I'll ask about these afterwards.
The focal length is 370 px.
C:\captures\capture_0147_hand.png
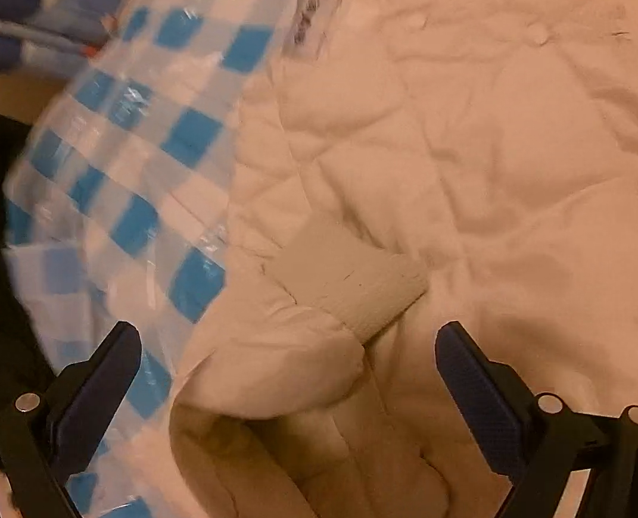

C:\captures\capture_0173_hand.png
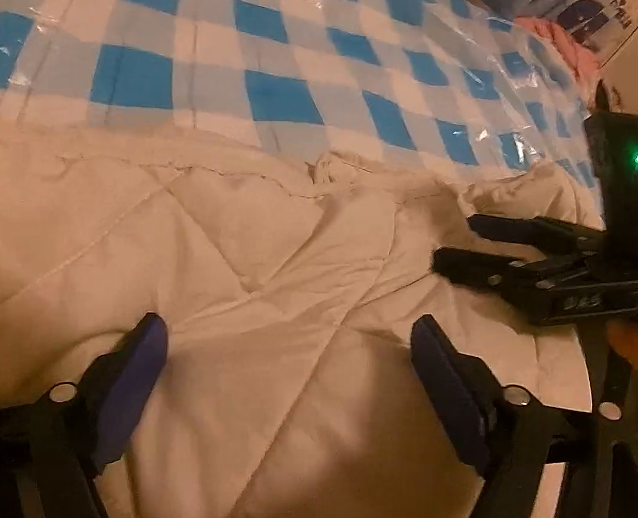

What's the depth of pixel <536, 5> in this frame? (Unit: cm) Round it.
82 centimetres
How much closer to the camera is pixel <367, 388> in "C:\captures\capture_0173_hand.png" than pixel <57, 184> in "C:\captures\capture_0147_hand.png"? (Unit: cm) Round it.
21 centimetres
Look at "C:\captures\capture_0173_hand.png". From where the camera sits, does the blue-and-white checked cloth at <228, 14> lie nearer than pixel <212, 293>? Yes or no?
no
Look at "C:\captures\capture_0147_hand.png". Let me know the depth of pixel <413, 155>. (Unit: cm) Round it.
21 centimetres
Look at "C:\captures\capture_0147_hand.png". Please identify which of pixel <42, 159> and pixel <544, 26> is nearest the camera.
pixel <544, 26>
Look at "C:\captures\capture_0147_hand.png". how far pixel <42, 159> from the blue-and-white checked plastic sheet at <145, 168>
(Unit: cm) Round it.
18 centimetres
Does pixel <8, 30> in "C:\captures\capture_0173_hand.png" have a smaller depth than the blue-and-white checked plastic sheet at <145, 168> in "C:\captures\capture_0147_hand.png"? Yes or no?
yes
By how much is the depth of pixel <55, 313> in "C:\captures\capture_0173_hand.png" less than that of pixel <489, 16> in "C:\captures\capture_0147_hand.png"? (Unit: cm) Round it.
9 centimetres
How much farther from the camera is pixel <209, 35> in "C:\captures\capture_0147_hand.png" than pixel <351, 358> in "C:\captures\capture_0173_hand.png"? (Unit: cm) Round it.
19 centimetres
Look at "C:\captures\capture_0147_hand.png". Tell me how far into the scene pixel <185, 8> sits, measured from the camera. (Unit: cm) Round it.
34 centimetres
